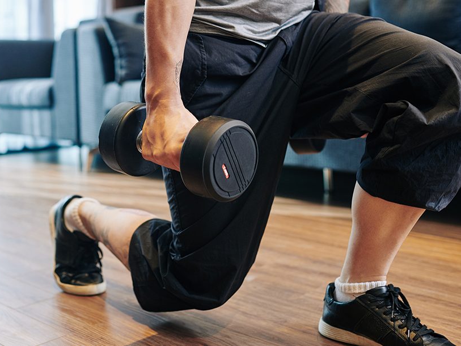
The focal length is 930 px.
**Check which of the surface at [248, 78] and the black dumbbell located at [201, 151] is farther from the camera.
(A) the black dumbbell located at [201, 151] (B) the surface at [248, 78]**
B

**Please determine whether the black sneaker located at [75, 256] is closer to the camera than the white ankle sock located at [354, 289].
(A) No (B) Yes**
A

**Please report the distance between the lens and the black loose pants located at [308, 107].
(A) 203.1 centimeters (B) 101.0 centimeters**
A

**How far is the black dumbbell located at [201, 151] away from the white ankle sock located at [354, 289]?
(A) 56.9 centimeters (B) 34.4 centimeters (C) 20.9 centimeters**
A

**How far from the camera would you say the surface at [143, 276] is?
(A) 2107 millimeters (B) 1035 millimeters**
A

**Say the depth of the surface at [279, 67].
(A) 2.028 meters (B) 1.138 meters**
A

